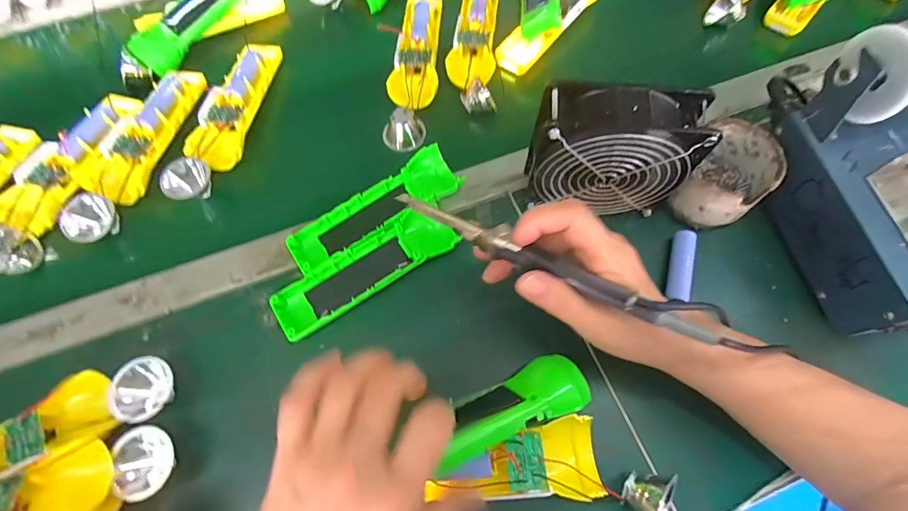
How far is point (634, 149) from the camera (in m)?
0.311
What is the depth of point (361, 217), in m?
0.359
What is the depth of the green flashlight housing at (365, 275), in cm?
35.1
